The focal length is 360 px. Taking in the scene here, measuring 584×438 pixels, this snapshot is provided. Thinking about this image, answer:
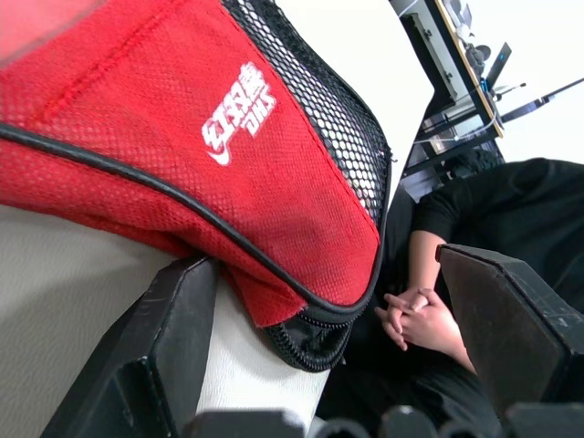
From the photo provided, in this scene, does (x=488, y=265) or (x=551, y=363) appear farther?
(x=488, y=265)

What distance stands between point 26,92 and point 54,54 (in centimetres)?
1.4

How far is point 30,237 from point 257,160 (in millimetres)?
60

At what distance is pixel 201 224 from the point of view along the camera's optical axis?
8.4 centimetres

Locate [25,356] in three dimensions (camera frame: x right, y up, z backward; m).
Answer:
(-0.055, -0.028, -0.073)

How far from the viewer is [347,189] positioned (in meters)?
0.138

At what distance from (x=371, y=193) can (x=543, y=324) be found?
0.100m

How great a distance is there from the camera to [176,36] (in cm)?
9.9

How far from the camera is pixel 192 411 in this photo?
76 millimetres

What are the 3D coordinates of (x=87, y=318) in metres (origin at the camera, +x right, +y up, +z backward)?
(-0.048, -0.023, -0.083)

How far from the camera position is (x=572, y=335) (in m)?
0.060

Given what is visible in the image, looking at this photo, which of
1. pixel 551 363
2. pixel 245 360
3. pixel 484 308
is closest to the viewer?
pixel 551 363

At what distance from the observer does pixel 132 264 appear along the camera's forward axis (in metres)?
0.093

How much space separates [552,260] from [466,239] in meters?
0.145

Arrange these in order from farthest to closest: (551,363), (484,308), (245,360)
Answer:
(245,360) > (484,308) > (551,363)

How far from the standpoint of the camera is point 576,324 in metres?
0.063

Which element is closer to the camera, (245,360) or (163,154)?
(163,154)

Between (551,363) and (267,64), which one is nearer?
(551,363)

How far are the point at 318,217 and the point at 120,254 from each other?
0.060 m

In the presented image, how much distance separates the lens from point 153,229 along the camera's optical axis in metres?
0.084

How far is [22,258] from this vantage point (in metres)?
0.076

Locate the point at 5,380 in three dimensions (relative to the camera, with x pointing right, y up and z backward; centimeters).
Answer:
(-5.7, -3.2, -7.0)

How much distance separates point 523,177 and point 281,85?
2.307 feet
